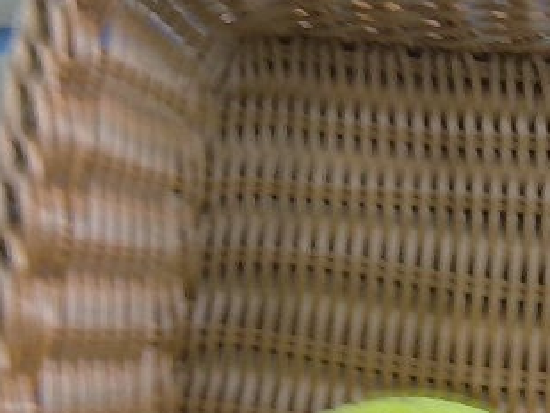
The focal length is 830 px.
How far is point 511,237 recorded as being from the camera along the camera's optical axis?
0.797 ft

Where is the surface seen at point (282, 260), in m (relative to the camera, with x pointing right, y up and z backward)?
(0.002, -0.016, -0.255)

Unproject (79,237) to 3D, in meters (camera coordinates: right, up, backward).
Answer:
(-0.051, -0.008, -0.228)

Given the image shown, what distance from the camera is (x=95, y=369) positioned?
234mm

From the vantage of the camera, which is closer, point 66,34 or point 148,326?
point 66,34

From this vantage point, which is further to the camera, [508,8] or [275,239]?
[275,239]

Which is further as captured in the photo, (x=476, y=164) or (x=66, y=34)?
(x=476, y=164)

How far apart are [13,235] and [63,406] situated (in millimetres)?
47

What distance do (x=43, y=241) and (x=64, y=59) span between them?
46 mm

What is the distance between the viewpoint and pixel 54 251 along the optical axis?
0.221 metres

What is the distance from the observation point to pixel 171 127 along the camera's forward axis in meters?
0.255

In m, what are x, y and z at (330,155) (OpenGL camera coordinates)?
(0.017, 0.016, -0.257)

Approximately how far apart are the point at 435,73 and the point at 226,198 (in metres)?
0.076

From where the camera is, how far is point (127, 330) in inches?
9.59

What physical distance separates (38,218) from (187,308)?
6.1cm

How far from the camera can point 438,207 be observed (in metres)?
0.248

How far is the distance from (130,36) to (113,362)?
9.1 centimetres

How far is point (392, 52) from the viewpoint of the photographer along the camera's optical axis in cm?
26.0

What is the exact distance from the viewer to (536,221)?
243 millimetres

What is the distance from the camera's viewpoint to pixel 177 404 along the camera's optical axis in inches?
10.04

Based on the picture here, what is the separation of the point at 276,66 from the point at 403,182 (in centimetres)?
5.6
